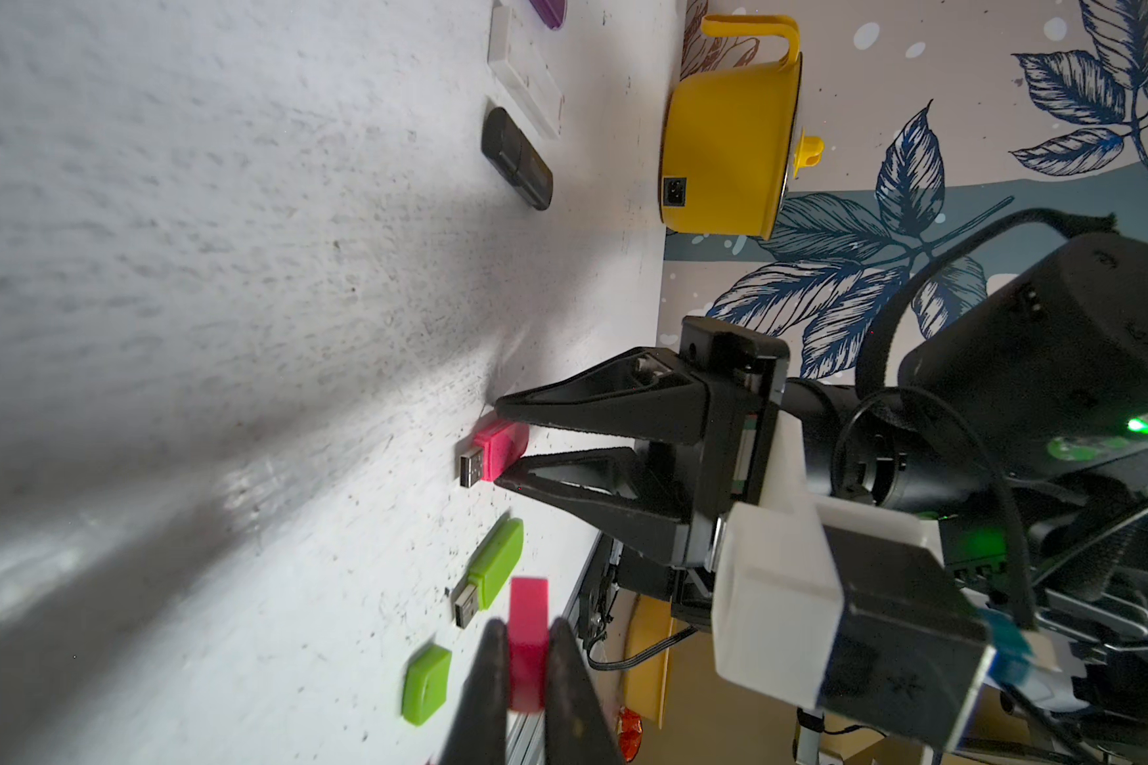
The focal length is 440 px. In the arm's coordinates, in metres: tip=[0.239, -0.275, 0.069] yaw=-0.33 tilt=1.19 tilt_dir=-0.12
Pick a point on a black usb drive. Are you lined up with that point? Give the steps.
Black usb drive: at (507, 149)
Spot straight below the gripper: (329, 569)
Offset right in the image: about 0.086 m
Offset up in the image: about 0.108 m
Image right, in the arm's axes = (cos(yaw), sin(yaw)) = (cos(-0.33), sin(-0.33)) = (0.946, -0.324)
Image up, in the arm's axes = (-sin(yaw), cos(yaw)) = (0.324, 0.946)
Move = offset right * image right + offset up * image up = 0.086 * (0.946, -0.324) + 0.108 * (0.324, 0.946) = (0.116, 0.074) m
Target = tip + move = (0.239, -0.275) + (0.116, 0.074) = (0.355, -0.201) m
Distance to move = sqrt(0.116^2 + 0.074^2) = 0.138 m
Lined up (within 0.02 m)? 0.138 >= 0.02, so no
